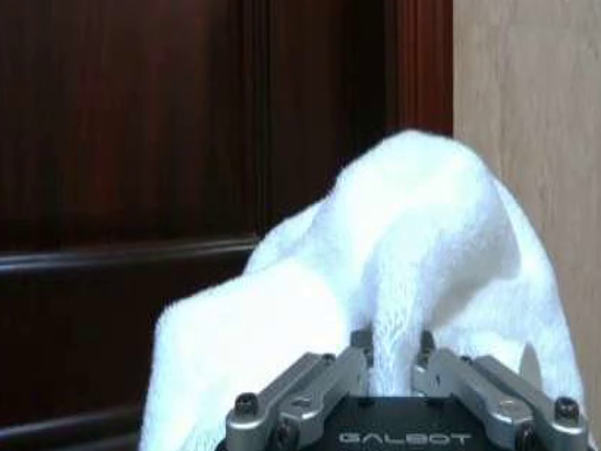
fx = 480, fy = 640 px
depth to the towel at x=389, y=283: 182 millimetres
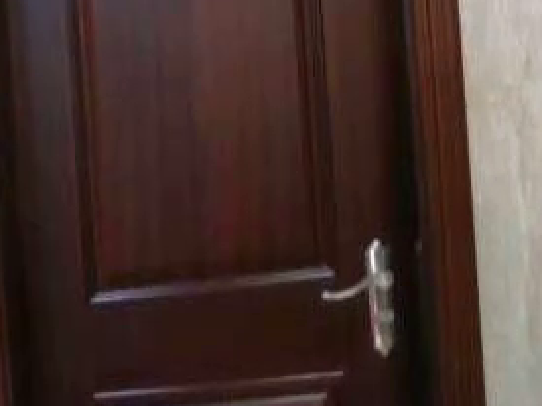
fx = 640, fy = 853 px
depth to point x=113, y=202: 1136 millimetres
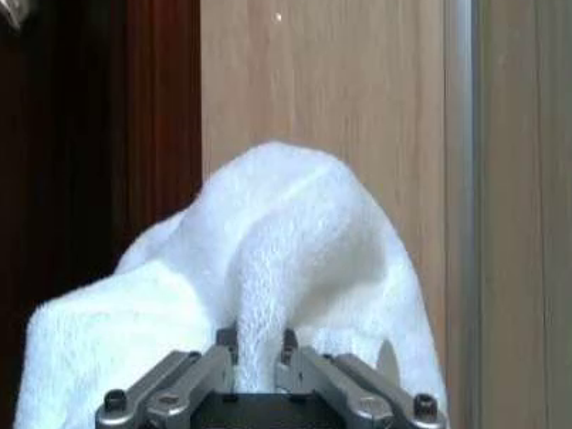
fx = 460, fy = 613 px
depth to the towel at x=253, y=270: 189 millimetres
